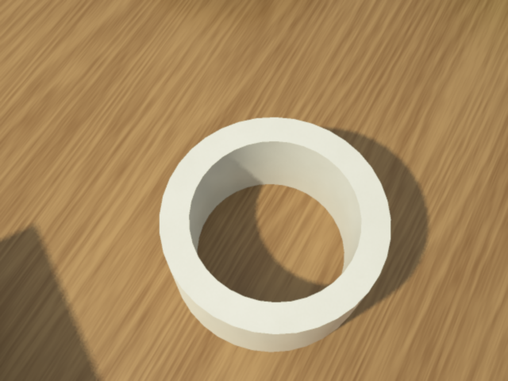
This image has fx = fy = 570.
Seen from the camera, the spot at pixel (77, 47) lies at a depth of 35 cm.
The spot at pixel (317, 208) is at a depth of 31 cm.
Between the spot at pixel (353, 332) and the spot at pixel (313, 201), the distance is 7 cm.
